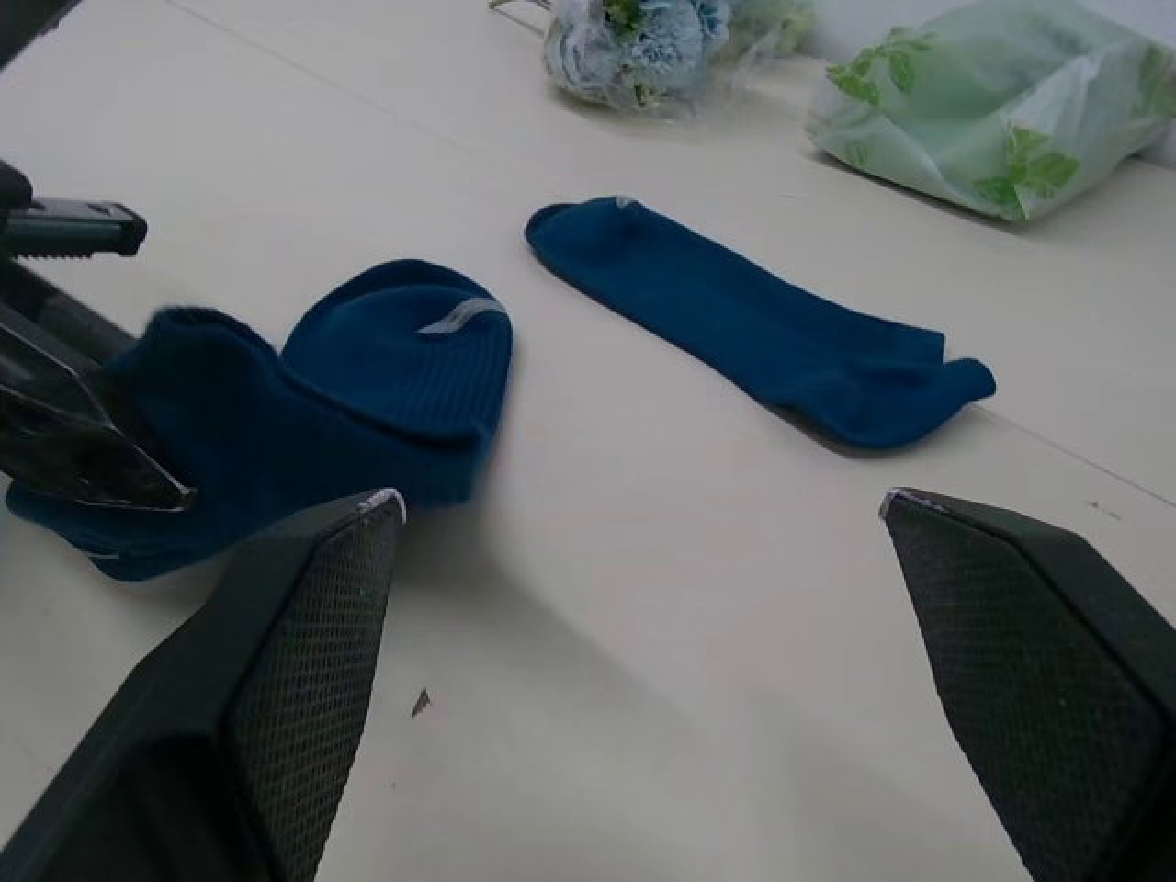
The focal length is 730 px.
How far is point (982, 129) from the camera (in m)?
0.422
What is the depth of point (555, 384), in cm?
26.8
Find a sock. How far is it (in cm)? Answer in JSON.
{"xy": [871, 377], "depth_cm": 28.8}
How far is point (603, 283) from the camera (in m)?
0.325
